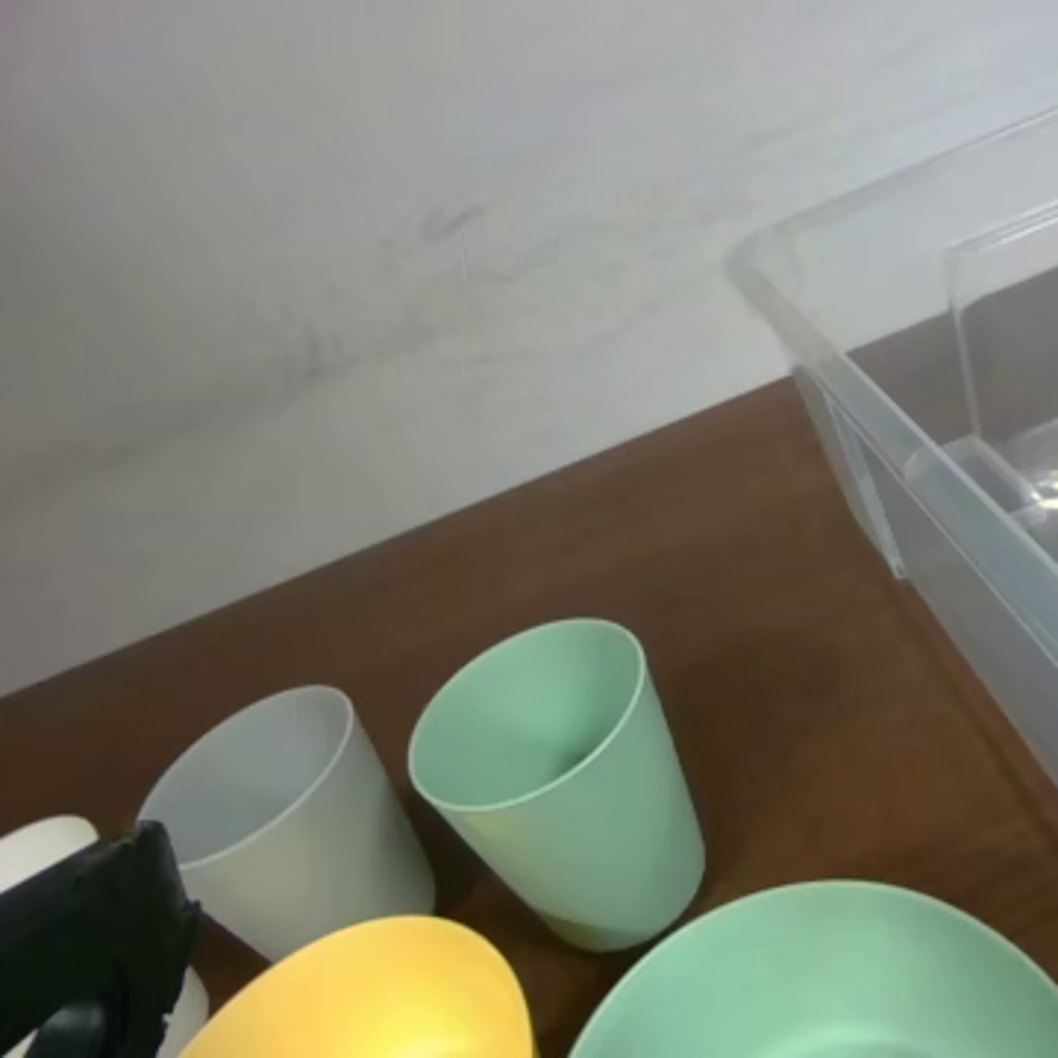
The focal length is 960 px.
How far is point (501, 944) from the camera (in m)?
0.322
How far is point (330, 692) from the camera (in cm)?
33.1
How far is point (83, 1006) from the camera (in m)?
0.080
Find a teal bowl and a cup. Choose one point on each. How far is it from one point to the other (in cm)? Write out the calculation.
Teal bowl: pixel (836, 968), depth ~ 24.2 cm
Cup: pixel (542, 750), depth ~ 32.8 cm
Difference in the image plane ~ 9.2 cm
Depth difference = 32.8 - 24.2 = 8.6 cm
Straight-line distance = sqrt(difference in the image plane**2 + depth difference**2) = sqrt(9.2**2 + 8.6**2) = 12.6 cm
